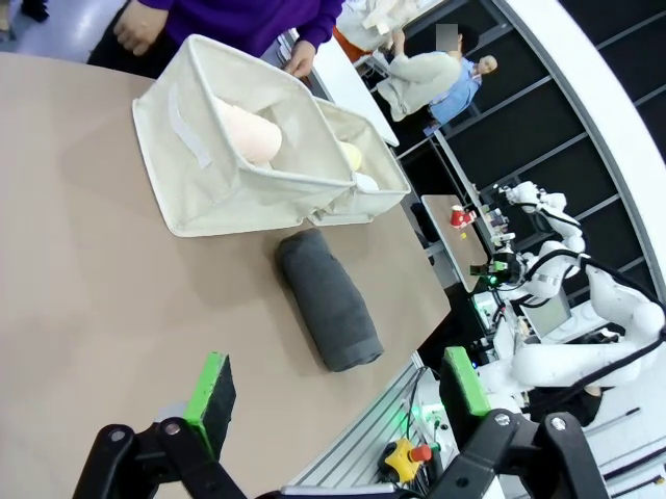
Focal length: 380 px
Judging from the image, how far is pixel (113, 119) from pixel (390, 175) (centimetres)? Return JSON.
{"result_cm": 62.3}
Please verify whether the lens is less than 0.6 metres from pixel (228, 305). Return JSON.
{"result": true}
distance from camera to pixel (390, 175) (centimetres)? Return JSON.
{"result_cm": 86.7}
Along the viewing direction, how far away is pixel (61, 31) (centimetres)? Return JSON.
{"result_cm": 117.3}
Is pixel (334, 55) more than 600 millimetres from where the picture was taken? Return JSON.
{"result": true}
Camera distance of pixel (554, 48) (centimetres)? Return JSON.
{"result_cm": 321.6}
